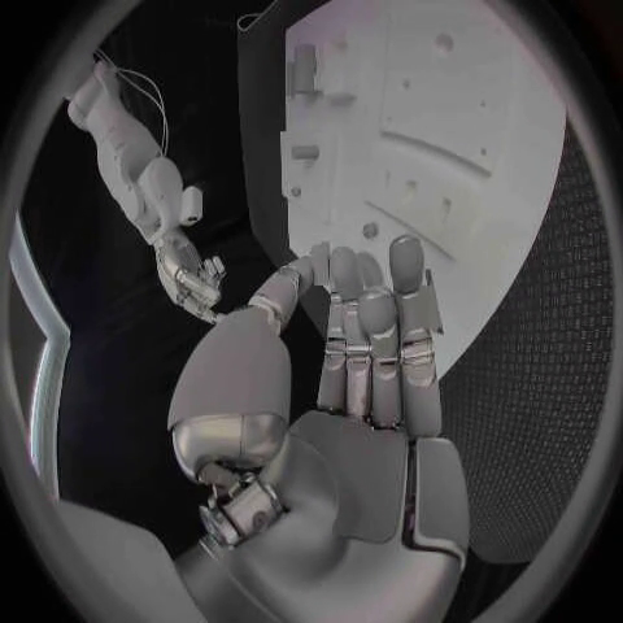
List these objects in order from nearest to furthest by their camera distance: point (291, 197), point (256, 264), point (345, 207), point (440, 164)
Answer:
point (440, 164) < point (345, 207) < point (291, 197) < point (256, 264)

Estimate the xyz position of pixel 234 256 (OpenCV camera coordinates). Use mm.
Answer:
(-556, -306, 1140)

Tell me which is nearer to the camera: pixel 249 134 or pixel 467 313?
pixel 467 313

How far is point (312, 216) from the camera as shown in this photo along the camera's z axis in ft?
0.960

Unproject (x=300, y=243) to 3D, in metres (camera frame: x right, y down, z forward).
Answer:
(-0.030, -0.115, 0.365)

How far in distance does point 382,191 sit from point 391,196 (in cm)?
1.2

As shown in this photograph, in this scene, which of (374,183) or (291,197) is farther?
(291,197)

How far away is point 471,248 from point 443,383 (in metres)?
0.138

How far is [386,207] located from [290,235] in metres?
0.263

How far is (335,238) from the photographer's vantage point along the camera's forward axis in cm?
26.3

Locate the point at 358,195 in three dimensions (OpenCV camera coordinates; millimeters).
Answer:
(53, -112, 195)

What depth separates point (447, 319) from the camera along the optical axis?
0.508 ft

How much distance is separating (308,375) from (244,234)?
3.492 ft

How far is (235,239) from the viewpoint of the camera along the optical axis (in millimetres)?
1267

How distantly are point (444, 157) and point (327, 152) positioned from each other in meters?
0.144

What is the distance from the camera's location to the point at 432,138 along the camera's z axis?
100 millimetres

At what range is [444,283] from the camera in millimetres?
146

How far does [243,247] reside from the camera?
1.207 metres

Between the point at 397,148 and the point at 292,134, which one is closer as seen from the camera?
the point at 397,148

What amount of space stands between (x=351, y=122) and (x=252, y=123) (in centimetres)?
39.3

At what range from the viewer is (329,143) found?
18.8cm

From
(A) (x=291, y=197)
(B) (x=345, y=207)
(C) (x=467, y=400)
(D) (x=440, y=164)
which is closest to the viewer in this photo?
(D) (x=440, y=164)

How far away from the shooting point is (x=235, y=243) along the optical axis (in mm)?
1235
